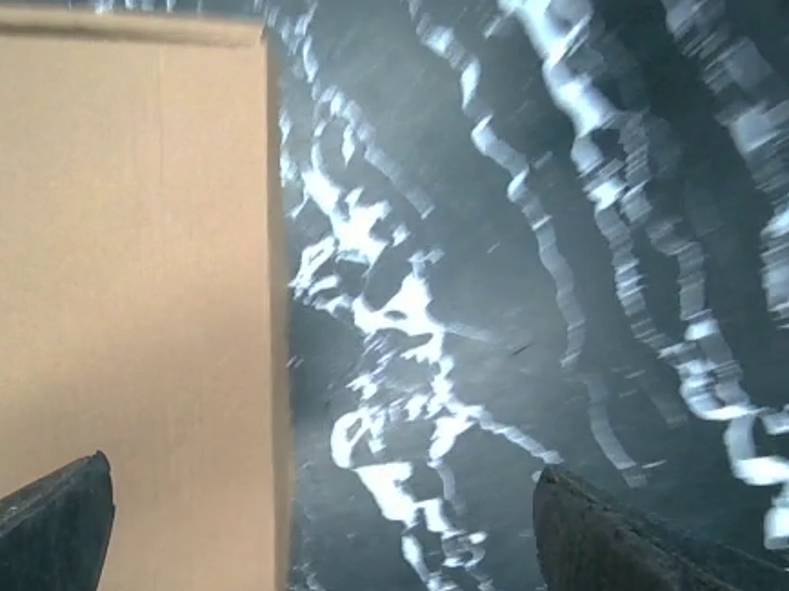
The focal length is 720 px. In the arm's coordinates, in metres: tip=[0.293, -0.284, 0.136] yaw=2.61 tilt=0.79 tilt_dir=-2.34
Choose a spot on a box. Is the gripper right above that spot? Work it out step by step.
Box: at (46, 211)
Going straight down, the gripper lands at: (264, 419)
Error right in the picture: about -0.064 m
Error up in the picture: about 0.064 m
Picture right, in the arm's axes = (cos(yaw), sin(yaw)) = (cos(2.61), sin(2.61)) = (-0.862, 0.507)
Picture up, in the arm's axes = (-sin(yaw), cos(yaw)) = (-0.507, -0.862)
Move = error right * picture right + error up * picture up = -0.064 * (-0.862, 0.507) + 0.064 * (-0.507, -0.862) = (0.023, -0.088) m
Target = tip + move = (0.293, -0.284) + (0.023, -0.088) = (0.316, -0.372) m
Length of the move = sqrt(0.023^2 + (-0.088)^2) = 0.091 m
Lined up (within 0.02 m)? 0.091 >= 0.02, so no
